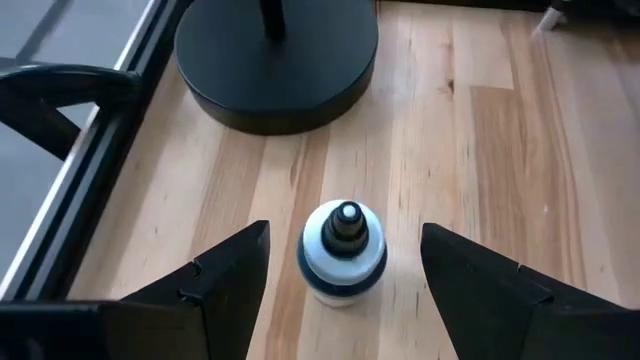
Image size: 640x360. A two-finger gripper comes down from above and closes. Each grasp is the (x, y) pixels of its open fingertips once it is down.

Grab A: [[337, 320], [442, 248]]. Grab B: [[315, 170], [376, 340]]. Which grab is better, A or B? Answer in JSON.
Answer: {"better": "B", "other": "slips"}

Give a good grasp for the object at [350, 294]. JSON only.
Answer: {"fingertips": [[274, 242], [406, 260]]}

